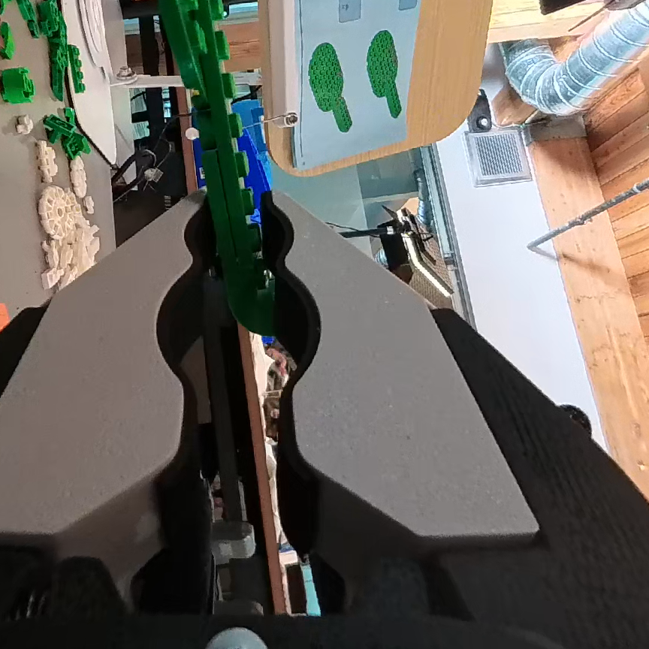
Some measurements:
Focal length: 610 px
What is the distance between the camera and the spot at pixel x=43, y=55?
That's 0.322 meters.
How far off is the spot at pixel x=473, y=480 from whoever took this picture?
Roughly 0.075 meters from the viewpoint.
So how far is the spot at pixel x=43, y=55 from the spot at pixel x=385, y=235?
They're about 1.550 meters apart.
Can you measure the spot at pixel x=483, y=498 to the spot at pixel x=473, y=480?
approx 0.002 meters
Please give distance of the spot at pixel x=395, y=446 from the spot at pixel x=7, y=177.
The distance is about 0.240 meters.
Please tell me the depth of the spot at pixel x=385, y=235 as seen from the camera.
I'd say 1.831 meters.
